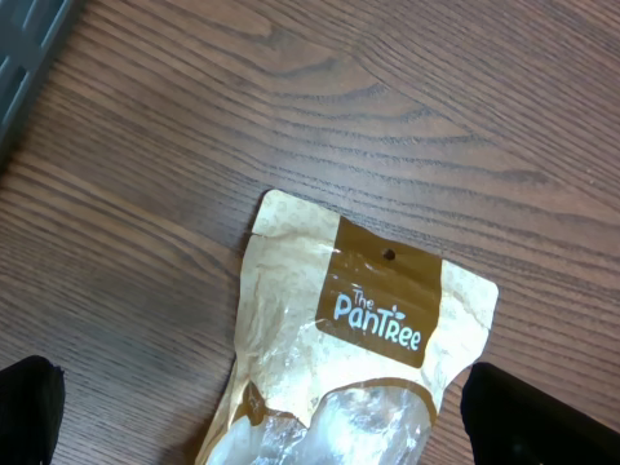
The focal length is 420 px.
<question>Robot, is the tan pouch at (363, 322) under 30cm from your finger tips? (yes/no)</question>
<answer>yes</answer>
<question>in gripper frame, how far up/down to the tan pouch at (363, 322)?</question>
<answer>down by 6.3cm</answer>
